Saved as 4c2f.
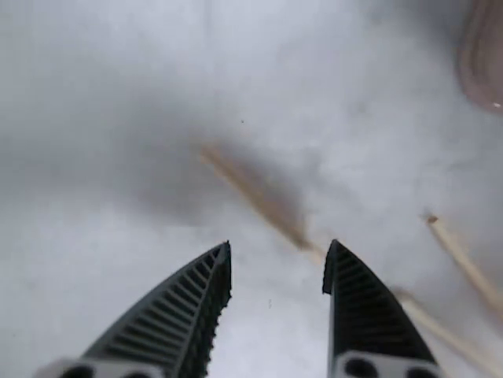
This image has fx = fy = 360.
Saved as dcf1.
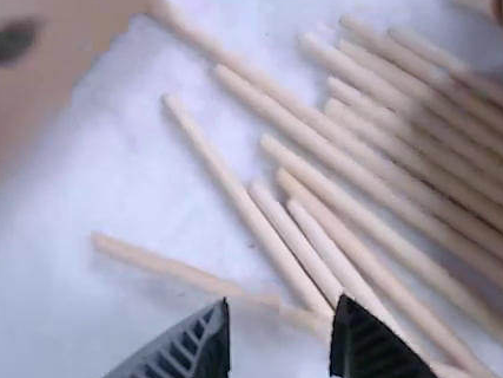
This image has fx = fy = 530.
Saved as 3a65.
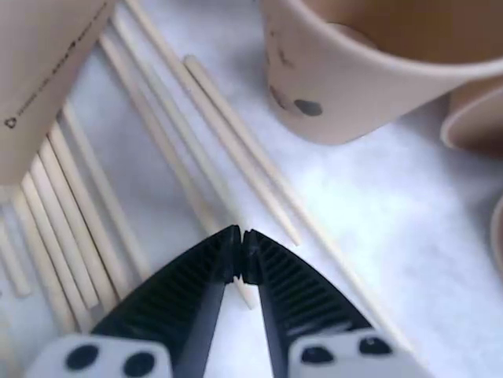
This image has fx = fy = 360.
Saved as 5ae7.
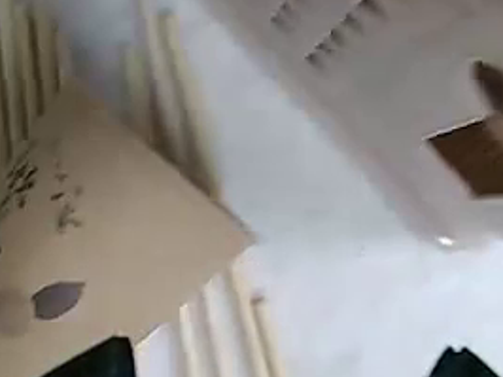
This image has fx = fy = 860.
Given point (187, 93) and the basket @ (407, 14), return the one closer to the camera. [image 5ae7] The basket @ (407, 14).
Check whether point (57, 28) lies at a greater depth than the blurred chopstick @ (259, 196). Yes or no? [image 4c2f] No
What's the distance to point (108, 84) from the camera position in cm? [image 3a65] The camera is 17 cm from point (108, 84).
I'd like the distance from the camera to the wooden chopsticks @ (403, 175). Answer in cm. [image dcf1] About 14 cm from the camera.
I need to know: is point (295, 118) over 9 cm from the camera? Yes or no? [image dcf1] Yes
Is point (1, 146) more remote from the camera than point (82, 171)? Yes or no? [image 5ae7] Yes
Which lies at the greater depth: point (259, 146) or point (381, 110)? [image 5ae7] point (259, 146)
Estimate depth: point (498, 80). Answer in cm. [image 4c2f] Roughly 10 cm from the viewpoint.
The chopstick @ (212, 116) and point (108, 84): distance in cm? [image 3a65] Close to 5 cm.
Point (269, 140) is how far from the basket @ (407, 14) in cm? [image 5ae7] Best guess: 11 cm.
